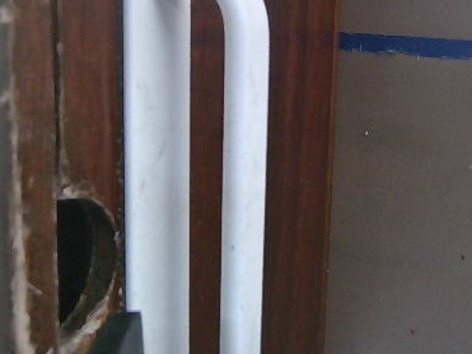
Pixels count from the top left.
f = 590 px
Question: lateral/vertical alignment correction for the white bar handle at pixel (243, 181)
[1] 2 cm right; 4 cm up
[2] 2 cm left; 4 cm down
[3] 2 cm right; 4 cm down
[4] 2 cm left; 4 cm up
Answer: [4] 2 cm left; 4 cm up

